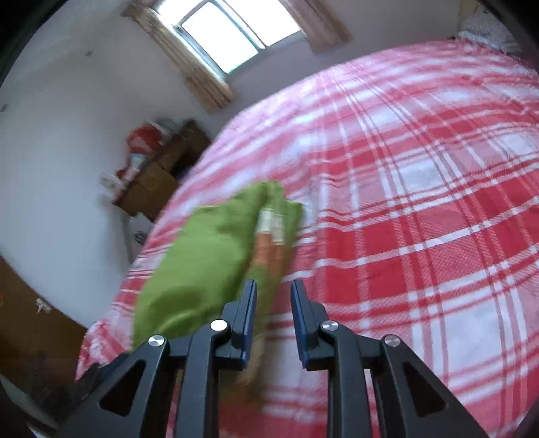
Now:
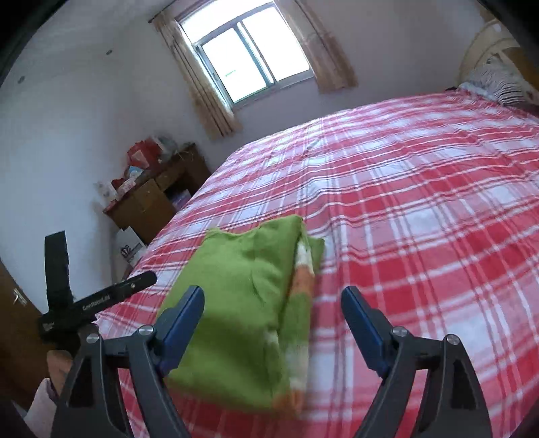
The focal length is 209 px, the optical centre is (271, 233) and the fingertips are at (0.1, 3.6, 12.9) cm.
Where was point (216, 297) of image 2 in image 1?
[186, 277]
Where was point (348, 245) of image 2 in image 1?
[327, 209]
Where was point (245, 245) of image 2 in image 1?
[218, 216]
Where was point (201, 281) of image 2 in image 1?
[178, 262]
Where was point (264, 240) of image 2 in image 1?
[234, 210]
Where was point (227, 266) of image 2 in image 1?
[202, 240]
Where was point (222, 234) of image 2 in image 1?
[204, 208]
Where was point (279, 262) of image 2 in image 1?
[244, 232]
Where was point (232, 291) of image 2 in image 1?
[199, 268]
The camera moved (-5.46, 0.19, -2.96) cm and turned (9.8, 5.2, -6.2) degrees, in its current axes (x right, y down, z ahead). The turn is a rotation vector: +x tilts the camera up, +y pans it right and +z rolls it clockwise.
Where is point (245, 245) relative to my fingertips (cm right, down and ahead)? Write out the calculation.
Same point in image 1: (218, 216)
Lens distortion: small
Corrected for the turn = (218, 216) rotated by (-9.8, -5.2, 6.2) degrees = (198, 245)
Shift in x = 198 − 245 = -47 px
Pixels from centre = 198 − 271 = -73 px
Depth = (focal length × move right − pixels from centre × move ahead) ÷ shift = (209 × (-5.46) − (-73) × (-2.96)) ÷ (-47) = (-1141.14 − 216.08) ÷ (-47) = -1357.22 ÷ (-47) = 28.9 cm
Right of the camera = (x − centre x) × depth ÷ focal length = (245 − 271) × 28.9 ÷ 209 = -3.6 cm
Down from the camera = (y − centre y) × depth ÷ focal length = (245 − 233) × 28.9 ÷ 209 = 1.7 cm
From the fingertips = (right, down, depth) − fingertips = (-3.6, 1.7, 28.9) − (0.1, 3.6, 12.9) = (-3.7, -1.9, 16.0) cm
Between the fingers? no
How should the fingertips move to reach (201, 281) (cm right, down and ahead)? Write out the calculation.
Same point in image 1: (178, 262)
Lens distortion: too large to triangulate
Estimated depth ≈ 23.6 cm
Right of the camera ≈ -8.3 cm
Down from the camera ≈ 5.8 cm
From the fingertips = (right, down, depth) − fingertips = (-8.3, 5.8, 23.6) − (0.1, 3.6, 12.9) = (-8.4, 2.2, 10.7) cm
Between the fingers? no
